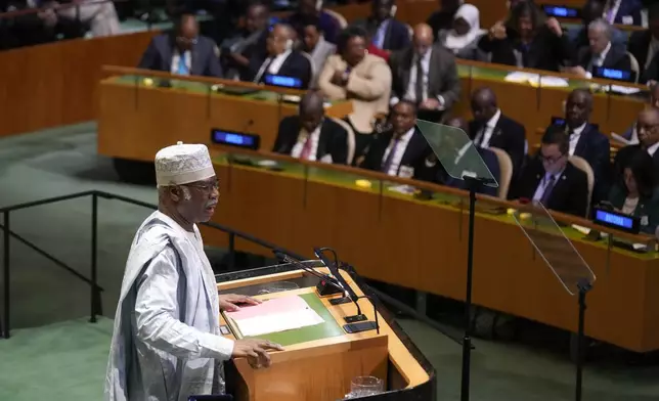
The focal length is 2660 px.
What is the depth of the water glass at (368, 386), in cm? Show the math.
Opposite edges: (350, 387), (384, 385)
Real span across the line of sight ≈ 9.1 cm
Apparent span = √((384 - 350)² + (387 - 385)²) = 34 px
Depth = focal length × real span / apparent span = 2660 × 9.1 / 34 = 711.9 cm
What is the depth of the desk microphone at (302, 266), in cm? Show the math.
Opposite edges: (278, 250), (343, 295)
Real span across the line of sight ≈ 23.3 cm
Apparent span = √((343 - 278)² + (295 - 250)²) = 79 px
Depth = focal length × real span / apparent span = 2660 × 23.3 / 79 = 784.5 cm
